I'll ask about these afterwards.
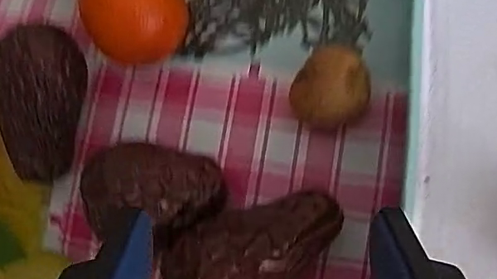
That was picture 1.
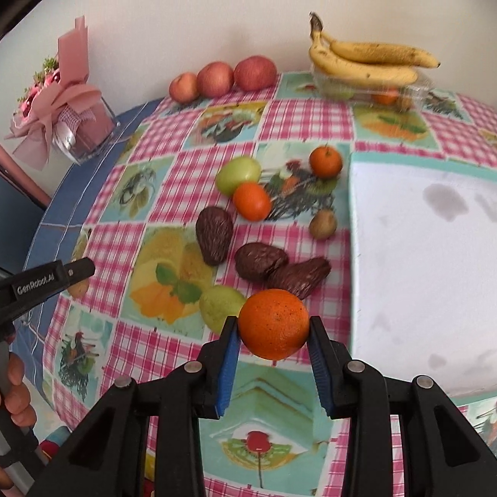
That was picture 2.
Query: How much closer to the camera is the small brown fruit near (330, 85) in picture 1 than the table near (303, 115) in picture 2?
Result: 0.137 m
